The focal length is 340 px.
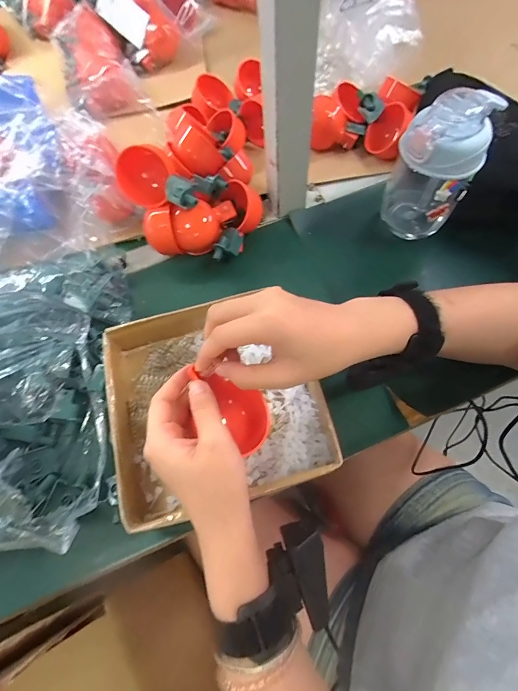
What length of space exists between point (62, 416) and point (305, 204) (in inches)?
15.04

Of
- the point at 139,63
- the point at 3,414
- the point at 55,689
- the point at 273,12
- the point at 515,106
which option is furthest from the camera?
the point at 139,63

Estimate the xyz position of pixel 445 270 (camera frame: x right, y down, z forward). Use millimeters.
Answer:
(235, -95, 425)

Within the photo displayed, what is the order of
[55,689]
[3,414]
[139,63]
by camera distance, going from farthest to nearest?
[139,63]
[55,689]
[3,414]

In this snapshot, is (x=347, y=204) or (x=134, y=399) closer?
(x=134, y=399)

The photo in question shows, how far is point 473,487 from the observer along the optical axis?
1.511ft

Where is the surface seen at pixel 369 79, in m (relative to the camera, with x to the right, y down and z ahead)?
(0.166, -0.401, 0.508)

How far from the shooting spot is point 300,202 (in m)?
0.443

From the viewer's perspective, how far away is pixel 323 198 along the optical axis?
18.44 inches

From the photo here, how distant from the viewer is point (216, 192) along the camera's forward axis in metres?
0.417

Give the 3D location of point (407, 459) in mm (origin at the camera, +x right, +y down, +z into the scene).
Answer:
(215, 165, 491)

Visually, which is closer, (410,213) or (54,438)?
(54,438)

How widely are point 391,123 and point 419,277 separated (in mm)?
220

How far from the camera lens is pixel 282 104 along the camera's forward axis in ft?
1.075

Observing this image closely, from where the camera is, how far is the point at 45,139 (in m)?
0.358

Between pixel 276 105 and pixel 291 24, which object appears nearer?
pixel 291 24

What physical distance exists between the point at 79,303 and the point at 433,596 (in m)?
0.474

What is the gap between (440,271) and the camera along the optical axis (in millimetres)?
424

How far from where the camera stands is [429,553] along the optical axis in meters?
0.370

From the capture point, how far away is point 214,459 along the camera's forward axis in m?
0.232

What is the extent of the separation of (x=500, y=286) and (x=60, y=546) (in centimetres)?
43.2

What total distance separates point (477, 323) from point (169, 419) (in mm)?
255

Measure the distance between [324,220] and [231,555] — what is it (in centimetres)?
38.7
